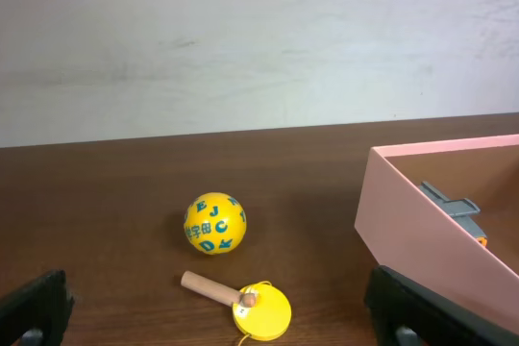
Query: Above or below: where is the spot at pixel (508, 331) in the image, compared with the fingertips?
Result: The spot at pixel (508, 331) appears below the fingertips in the image.
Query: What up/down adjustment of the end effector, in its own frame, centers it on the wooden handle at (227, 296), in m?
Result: The gripper's vertical error to the wooden handle at (227, 296), expressed in its own frame, is 0.146 metres down.
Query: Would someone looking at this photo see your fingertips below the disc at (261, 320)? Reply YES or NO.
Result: NO.
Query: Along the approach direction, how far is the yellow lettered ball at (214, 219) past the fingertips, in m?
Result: Looks like 0.196 metres.
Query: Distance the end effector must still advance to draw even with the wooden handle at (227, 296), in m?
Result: 0.128 metres.
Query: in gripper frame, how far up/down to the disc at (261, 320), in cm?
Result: The TCP, moving up or down in the end effector's frame to center on the disc at (261, 320), needs to go 14.9 centimetres down.
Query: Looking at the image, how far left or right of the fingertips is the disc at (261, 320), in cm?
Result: Looks like 3.4 centimetres to the right.
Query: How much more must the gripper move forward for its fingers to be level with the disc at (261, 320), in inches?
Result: About 4.2 inches along the axis.
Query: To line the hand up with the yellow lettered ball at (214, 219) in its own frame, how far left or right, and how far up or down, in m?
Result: Shift 0.007 metres to the left and 0.111 metres down.
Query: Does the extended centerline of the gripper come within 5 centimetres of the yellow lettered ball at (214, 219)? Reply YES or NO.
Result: NO
